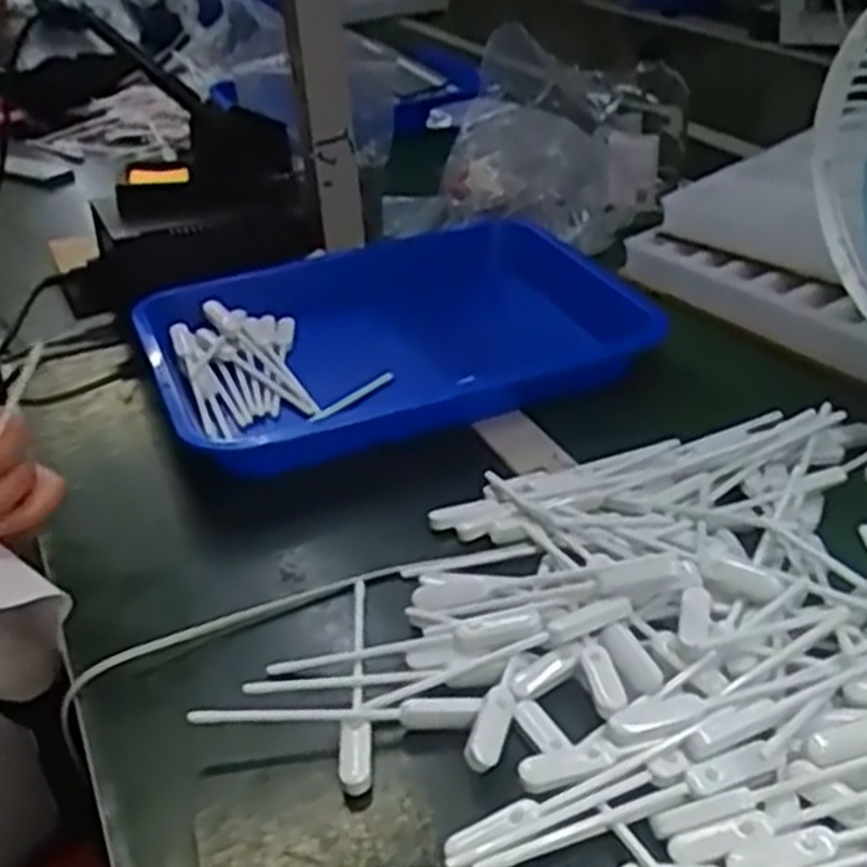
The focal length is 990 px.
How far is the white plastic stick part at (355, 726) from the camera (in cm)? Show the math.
Edges: (356, 579), (355, 800)
Actual size ≈ 11.3 cm
Apparent size = √((356 − 355)² + (800 − 579)²) = 221 px
Depth = focal length × actual size ÷ apparent size = 990 × 11.3 ÷ 221 = 50.6 cm
